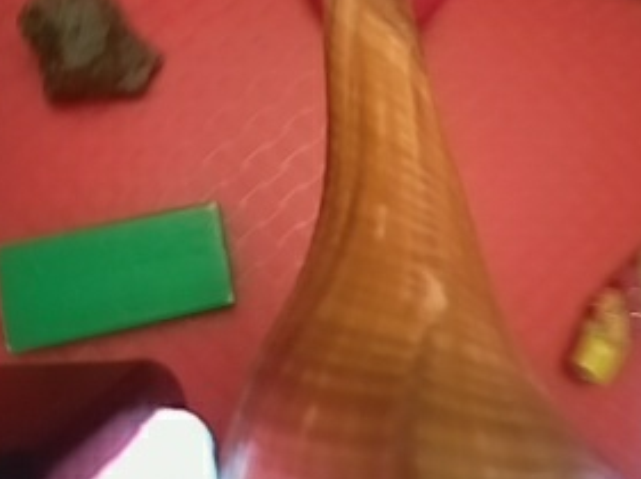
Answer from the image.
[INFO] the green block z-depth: 20.1 cm.
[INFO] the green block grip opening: 2.8 cm.
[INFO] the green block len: 6.0 cm.
